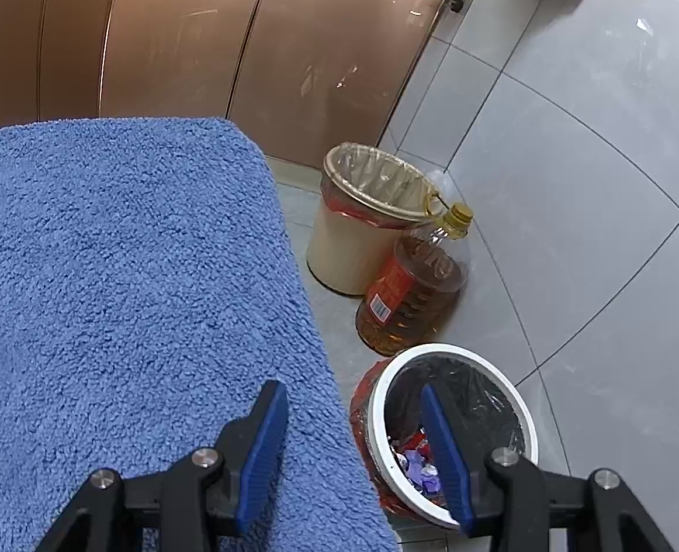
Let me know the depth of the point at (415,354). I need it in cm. 44.0
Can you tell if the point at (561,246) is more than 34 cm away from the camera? yes
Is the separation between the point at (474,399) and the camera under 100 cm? yes
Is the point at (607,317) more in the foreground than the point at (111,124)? no
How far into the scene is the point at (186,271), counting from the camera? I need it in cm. 15.5
